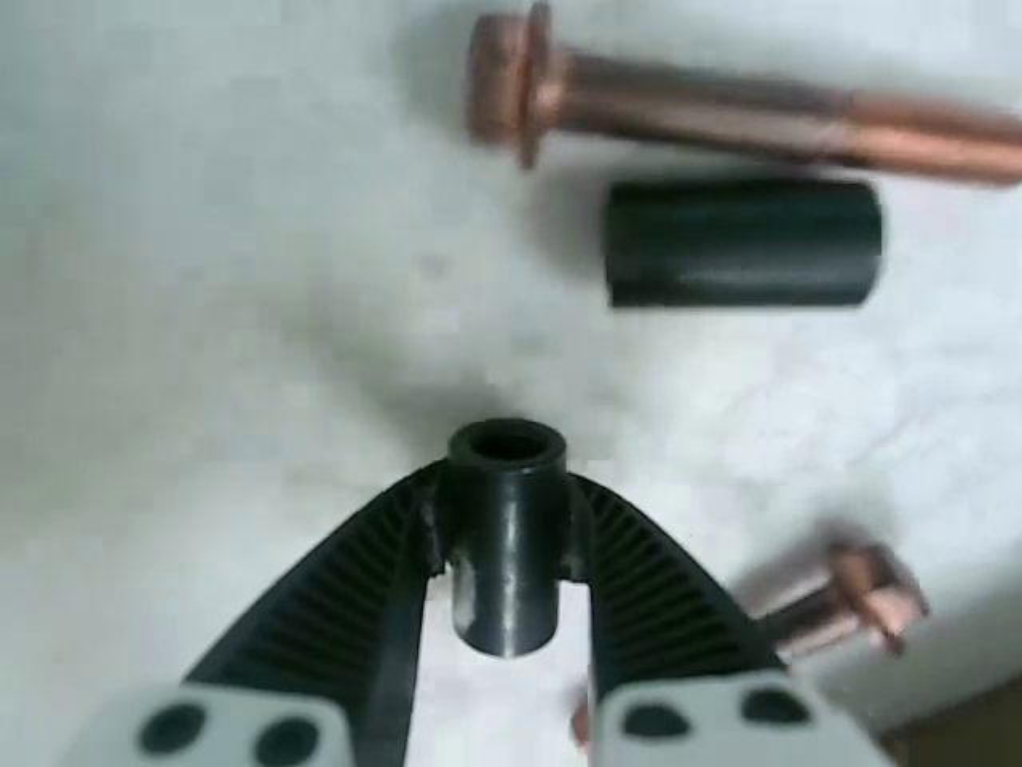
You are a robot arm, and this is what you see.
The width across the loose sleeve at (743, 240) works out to 17 mm.
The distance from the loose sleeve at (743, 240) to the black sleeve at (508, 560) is 58 mm.
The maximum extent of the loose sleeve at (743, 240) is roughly 36 mm.
